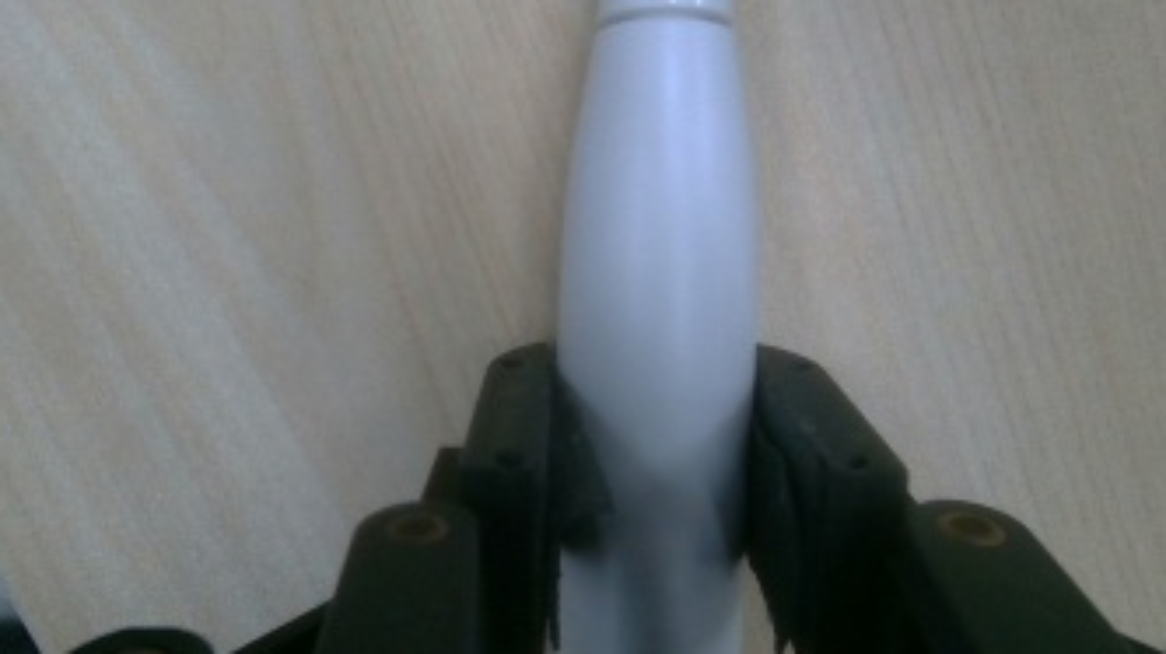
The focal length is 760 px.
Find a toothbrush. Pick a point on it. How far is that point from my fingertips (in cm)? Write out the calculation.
Where the fingertips would meet: at (636, 397), depth ≈ 11.2 cm
Toothbrush: at (656, 320), depth ≈ 8.3 cm
Forward = object depth − fingertip depth = 8.3 − 11.2 = -2.9 cm
Right of the fingertips ≈ 0.0 cm
Down from the fingertips ≈ -1.0 cm
Distance = √(forward² + right² + down²) = √((-2.9)² + 0.0² + (-1.0)²) = 3.1 cm
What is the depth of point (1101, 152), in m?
0.125
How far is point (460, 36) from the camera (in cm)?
12.1
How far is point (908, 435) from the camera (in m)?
0.135
